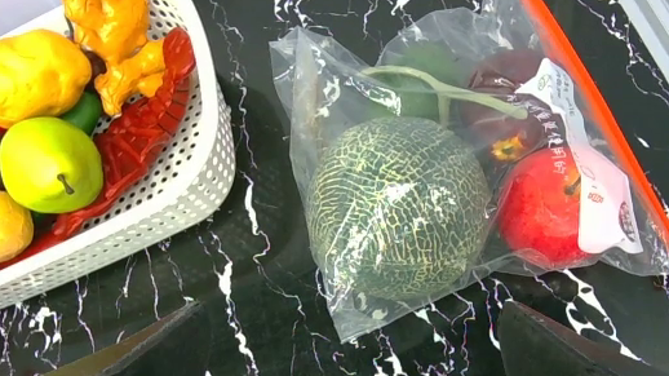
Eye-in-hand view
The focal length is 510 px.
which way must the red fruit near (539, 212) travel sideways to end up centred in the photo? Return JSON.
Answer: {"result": "left"}
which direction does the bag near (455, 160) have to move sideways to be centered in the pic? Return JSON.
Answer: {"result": "left"}
